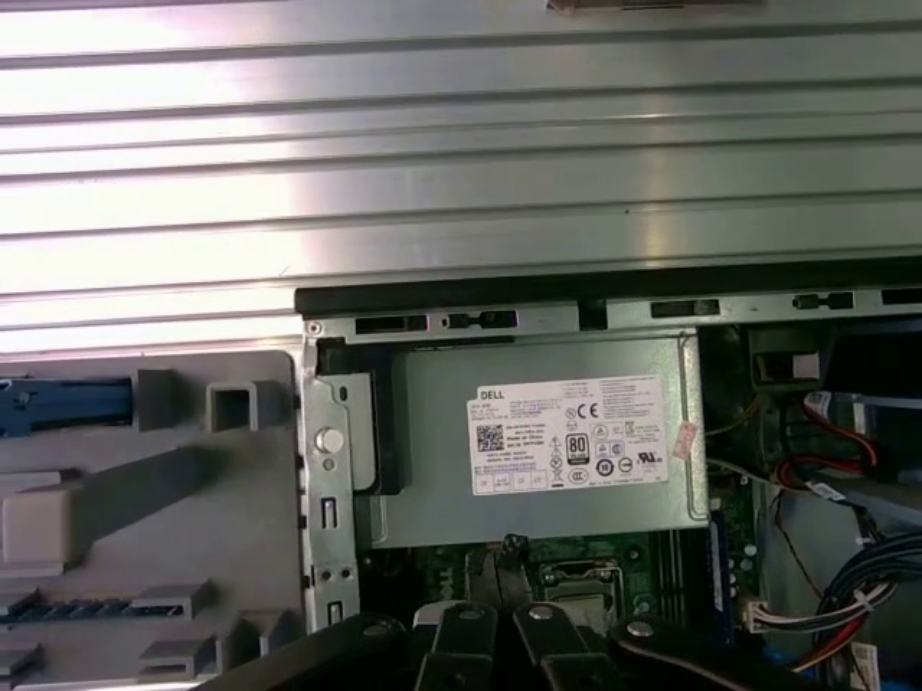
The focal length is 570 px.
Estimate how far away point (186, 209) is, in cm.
38.1
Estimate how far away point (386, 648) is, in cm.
10.3
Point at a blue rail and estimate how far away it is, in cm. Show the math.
Pixel: (56, 402)
Edges: (66, 381), (67, 428)
Size in the image = √((67 − 66)² + (428 − 381)²) = 47 px
Physical size ≈ 2.4 cm
Depth = focal length × physical size / size in the image = 570 × 2.4 / 47 = 29.1 cm
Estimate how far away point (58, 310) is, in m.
0.377
